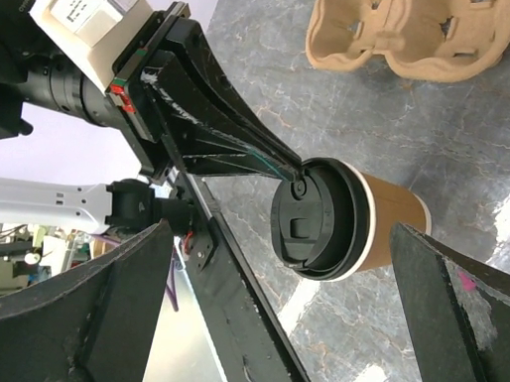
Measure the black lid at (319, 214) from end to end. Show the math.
Actual span ≈ 8.3 cm
Edges: (319, 159), (319, 279)
Span in pixels = 279 - 159 = 120 px
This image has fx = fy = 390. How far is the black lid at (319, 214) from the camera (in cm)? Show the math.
Distance = focal length * actual span / span in pixels = 390 * 8.3 / 120 = 27.0 cm
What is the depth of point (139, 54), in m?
0.207
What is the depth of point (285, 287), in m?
0.455
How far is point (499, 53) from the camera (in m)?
0.250
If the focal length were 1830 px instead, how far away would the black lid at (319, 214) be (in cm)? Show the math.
Distance = focal length * actual span / span in pixels = 1830 * 8.3 / 120 = 126.6 cm
